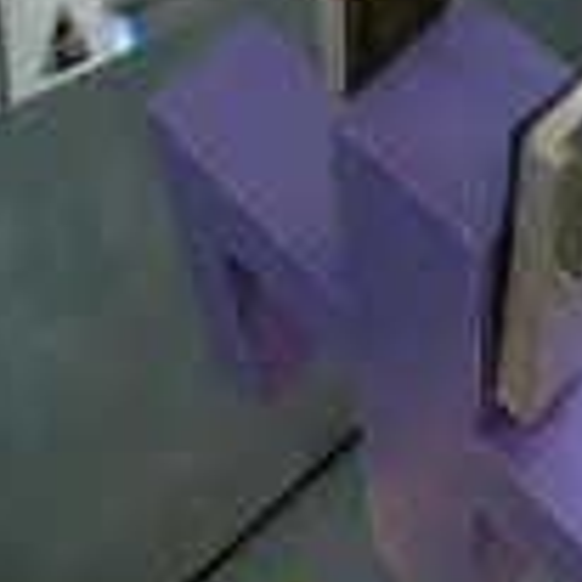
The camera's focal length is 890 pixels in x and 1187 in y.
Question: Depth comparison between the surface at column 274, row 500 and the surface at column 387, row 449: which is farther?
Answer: the surface at column 274, row 500

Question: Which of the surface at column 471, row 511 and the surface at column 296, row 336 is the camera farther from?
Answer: the surface at column 296, row 336

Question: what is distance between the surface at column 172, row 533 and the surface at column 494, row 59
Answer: 380 mm

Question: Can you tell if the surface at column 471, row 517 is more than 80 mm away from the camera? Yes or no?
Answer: yes

